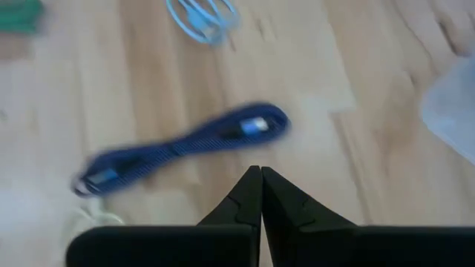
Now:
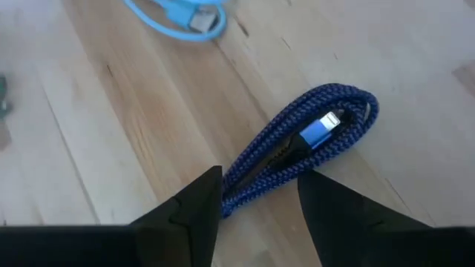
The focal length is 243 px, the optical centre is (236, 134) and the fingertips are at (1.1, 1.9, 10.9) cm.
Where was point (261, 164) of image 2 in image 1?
[212, 132]
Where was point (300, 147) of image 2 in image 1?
[238, 131]
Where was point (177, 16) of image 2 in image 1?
[193, 21]
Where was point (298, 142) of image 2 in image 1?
[239, 129]
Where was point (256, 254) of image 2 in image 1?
[190, 184]
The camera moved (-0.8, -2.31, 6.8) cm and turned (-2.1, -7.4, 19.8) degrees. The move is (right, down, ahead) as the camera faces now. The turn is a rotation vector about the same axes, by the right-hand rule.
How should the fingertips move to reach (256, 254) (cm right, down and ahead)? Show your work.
In image 1: (190, 184)
Lens distortion: small
Without the rotation = (190, 184) rotated by (2.1, 7.4, -19.8) degrees = (239, 181)
Shift in y = 181 - 254 = -73 px
Pixels from centre = 181 - 134 = 47 px
Depth = (focal length · move down - pixels from centre · move ahead) / shift = (243 · (-2.31) - 47 · 6.8) / (-73) = (-561.33 - 319.6) / (-73) = -880.93 / (-73) = 12.1 cm
Right of the camera = (x - centre x) · depth / focal length = (256 - 236) · 12.1 / 243 = 1.0 cm
Down from the camera = (y - centre y) · depth / focal length = (254 - 134) · 12.1 / 243 = 6.0 cm
Offset = (right, down, depth) - fingertips = (1.0, 6.0, 12.1) - (1.1, 1.9, 10.9) = (-0.1, 4.1, 1.2) cm
Between the fingers? no
